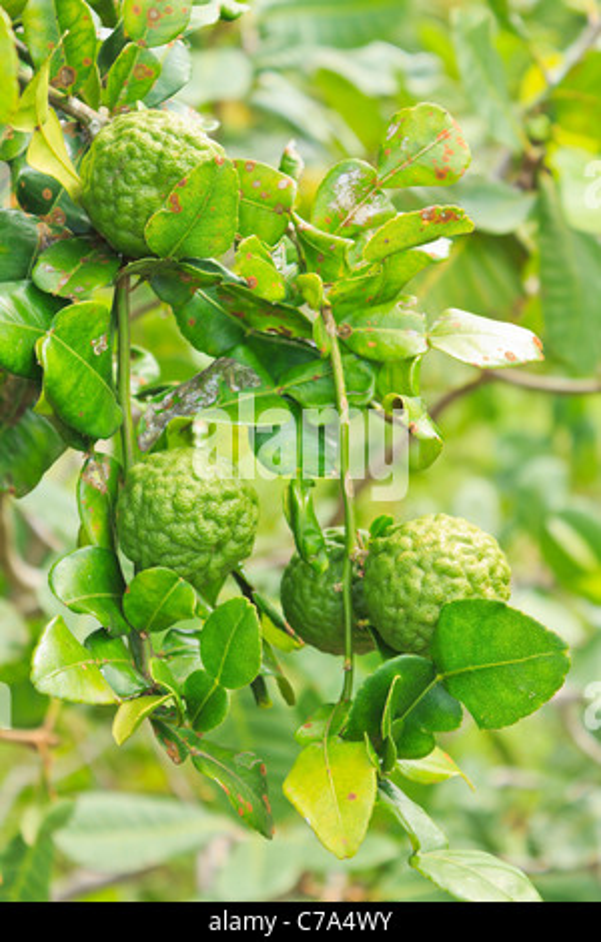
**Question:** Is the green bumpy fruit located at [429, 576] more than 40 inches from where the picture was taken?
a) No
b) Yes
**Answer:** a

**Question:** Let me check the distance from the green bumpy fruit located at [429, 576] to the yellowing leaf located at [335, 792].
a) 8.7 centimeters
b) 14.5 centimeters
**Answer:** a

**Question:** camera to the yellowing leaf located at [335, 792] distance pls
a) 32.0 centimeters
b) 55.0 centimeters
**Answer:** b

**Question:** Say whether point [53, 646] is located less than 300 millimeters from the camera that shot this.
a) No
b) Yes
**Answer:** a

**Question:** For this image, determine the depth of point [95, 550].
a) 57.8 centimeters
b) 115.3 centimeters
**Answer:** a

